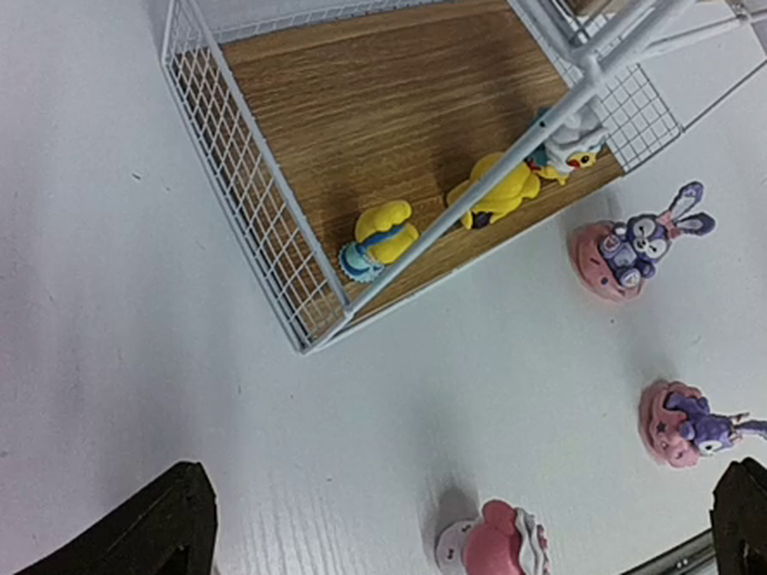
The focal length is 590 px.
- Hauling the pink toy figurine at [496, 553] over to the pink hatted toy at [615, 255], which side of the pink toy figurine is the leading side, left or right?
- right
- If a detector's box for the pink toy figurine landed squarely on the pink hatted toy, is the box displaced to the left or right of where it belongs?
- right
